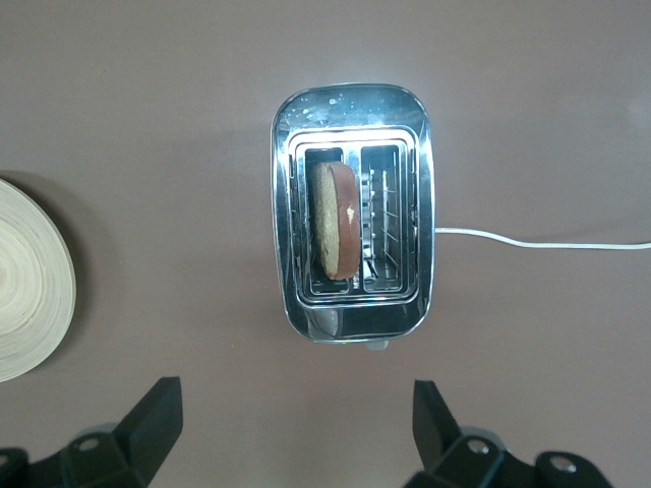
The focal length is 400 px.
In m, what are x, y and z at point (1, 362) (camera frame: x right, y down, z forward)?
(-0.470, 0.168, 0.561)

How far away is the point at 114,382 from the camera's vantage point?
23.38 inches

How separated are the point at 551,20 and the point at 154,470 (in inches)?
25.42

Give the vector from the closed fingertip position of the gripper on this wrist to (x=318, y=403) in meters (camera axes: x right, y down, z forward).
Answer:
(-0.003, 0.182, 0.438)

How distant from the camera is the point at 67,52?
518 millimetres

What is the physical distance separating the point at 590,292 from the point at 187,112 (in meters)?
0.63

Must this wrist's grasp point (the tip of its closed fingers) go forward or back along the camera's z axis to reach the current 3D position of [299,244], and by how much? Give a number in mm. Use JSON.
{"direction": "forward", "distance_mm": 217}

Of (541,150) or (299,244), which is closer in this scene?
(299,244)

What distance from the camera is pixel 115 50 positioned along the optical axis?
51.8cm

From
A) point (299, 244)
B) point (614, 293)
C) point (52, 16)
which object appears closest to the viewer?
point (299, 244)

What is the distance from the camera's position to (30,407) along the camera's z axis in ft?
1.97

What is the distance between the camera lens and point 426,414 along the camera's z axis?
0.13 meters

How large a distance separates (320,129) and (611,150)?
17.51 inches

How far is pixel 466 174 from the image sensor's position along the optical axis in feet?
1.80

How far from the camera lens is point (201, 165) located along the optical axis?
54.3 centimetres

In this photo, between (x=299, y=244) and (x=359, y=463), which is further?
(x=359, y=463)

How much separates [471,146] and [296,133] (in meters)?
0.29

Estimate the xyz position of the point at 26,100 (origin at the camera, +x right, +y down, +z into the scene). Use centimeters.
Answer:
(-40.7, -19.7, 52.8)

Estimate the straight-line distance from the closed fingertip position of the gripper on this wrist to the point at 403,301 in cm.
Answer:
23.9

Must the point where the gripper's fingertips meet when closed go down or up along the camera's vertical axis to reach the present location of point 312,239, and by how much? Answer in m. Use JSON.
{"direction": "up", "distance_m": 0.066}

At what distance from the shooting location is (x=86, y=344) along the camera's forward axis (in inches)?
23.01

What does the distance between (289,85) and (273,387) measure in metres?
0.44

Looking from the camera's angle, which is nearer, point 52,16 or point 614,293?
point 52,16

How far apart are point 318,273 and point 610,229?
454 millimetres

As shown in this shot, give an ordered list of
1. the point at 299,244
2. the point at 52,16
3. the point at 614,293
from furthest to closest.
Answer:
the point at 614,293 > the point at 52,16 > the point at 299,244

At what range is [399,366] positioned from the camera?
23.39 inches

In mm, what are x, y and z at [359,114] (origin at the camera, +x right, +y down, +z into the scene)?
(29, -120, 360)
